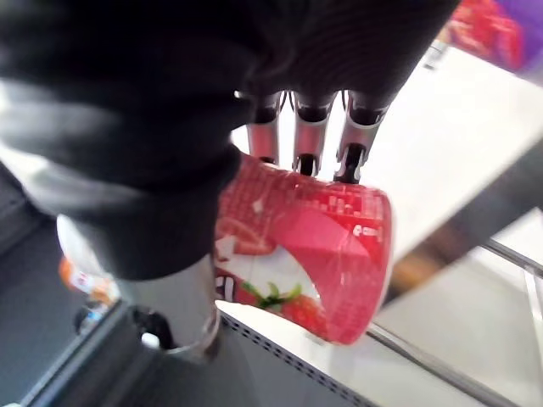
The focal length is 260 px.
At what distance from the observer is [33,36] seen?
37 mm

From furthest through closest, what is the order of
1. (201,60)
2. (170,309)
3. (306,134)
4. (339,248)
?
(306,134) → (339,248) → (170,309) → (201,60)

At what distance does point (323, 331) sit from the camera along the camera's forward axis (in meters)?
0.102

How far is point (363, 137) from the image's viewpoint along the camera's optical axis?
0.403ft

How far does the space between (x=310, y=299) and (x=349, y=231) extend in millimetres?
30

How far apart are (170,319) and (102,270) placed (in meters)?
0.024

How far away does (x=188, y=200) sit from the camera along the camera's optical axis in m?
0.057

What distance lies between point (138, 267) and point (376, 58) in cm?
8.1

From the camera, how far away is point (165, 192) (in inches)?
2.11

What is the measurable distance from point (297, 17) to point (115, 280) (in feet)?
0.244

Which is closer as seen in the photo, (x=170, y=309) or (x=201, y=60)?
(x=201, y=60)

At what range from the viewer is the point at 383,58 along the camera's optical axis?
0.221 ft

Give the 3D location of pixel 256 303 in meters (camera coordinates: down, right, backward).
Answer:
(0.036, -0.003, -0.103)

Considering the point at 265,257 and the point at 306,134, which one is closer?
the point at 265,257

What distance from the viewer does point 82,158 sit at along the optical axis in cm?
4.7

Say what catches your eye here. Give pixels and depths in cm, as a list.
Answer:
- gum tub [315, 247]: 9.7 cm

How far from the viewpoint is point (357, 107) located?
0.106 meters

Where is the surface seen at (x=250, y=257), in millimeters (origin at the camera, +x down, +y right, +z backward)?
(17, -5, -100)
